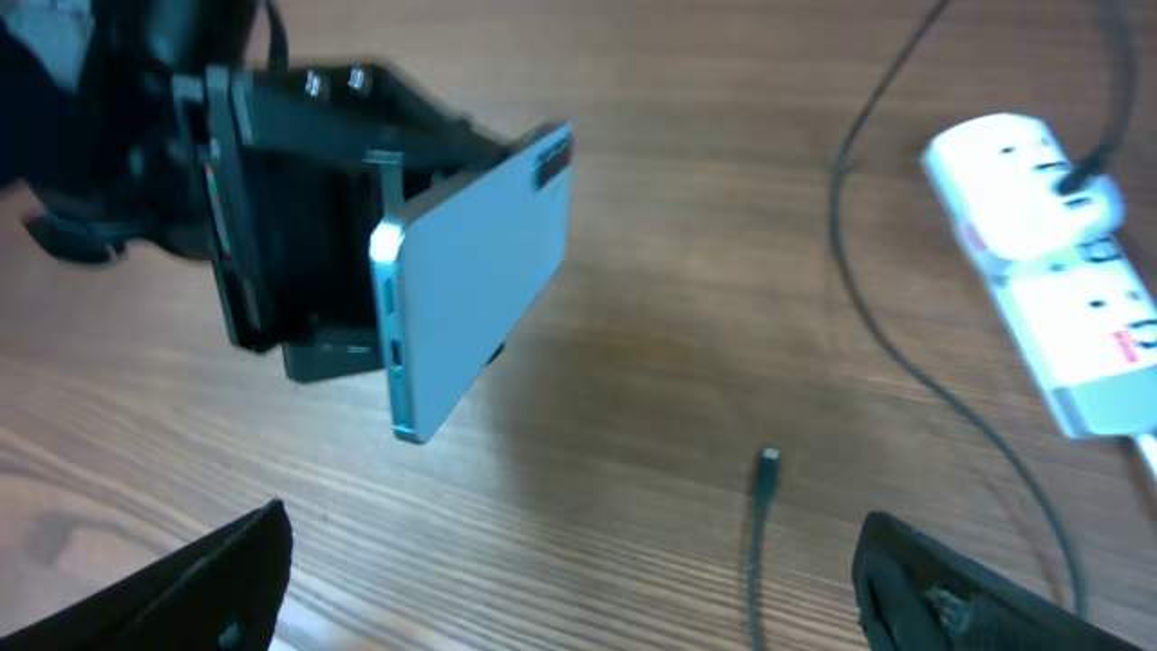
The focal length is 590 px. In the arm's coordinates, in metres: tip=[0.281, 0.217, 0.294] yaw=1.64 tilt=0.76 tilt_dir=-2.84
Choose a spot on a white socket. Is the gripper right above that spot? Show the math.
White socket: at (1058, 272)
Going straight down, the gripper lands at: (677, 517)
Gap right in the picture ≈ 0.231 m
Gap up in the picture ≈ 0.138 m
Picture right, in the arm's axes = (cos(yaw), sin(yaw)) = (cos(1.64), sin(1.64)) = (-0.069, 0.998)
Picture up, in the arm's axes = (-sin(yaw), cos(yaw)) = (-0.998, -0.069)
Move = gap right × picture right + gap up × picture up = 0.231 × (-0.069, 0.998) + 0.138 × (-0.998, -0.069) = (-0.154, 0.221) m
Target = tip + move = (0.281, 0.217) + (-0.154, 0.221) = (0.127, 0.438) m
Distance to move = √((-0.154)² + 0.221²) = 0.269 m
Lined up (within 0.02 m)? 0.269 ≥ 0.02, so no
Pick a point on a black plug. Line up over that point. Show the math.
Black plug: at (1085, 172)
Going straight down, the gripper lands at: (677, 517)
Gap right in the picture ≈ 0.231 m
Gap up in the picture ≈ 0.178 m
Picture right, in the arm's axes = (cos(yaw), sin(yaw)) = (cos(1.64), sin(1.64)) = (-0.069, 0.998)
Picture up, in the arm's axes = (-sin(yaw), cos(yaw)) = (-0.998, -0.069)
Move = gap right × picture right + gap up × picture up = 0.231 × (-0.069, 0.998) + 0.178 × (-0.998, -0.069) = (-0.194, 0.218) m
Target = tip + move = (0.281, 0.217) + (-0.194, 0.218) = (0.087, 0.435) m
Distance to move = √((-0.194)² + 0.218²) = 0.292 m
Lined up before moving (within 0.02 m)? 0.292 ≥ 0.02, so no
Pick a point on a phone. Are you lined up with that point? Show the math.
Phone: at (481, 272)
Going straight down, the gripper lands at: (677, 517)
Gap right in the picture ≈ -0.044 m
Gap up in the picture ≈ 0.075 m
Picture right, in the arm's axes = (cos(yaw), sin(yaw)) = (cos(1.64), sin(1.64)) = (-0.069, 0.998)
Picture up, in the arm's axes = (-sin(yaw), cos(yaw)) = (-0.998, -0.069)
Move = gap right × picture right + gap up × picture up = -0.044 × (-0.069, 0.998) + 0.075 × (-0.998, -0.069) = (-0.072, -0.049) m
Target = tip + move = (0.281, 0.217) + (-0.072, -0.049) = (0.209, 0.168) m
Distance to move = √((-0.072)² + (-0.049)²) = 0.087 m
Lined up (within 0.02 m)? 0.087 ≥ 0.02, so no
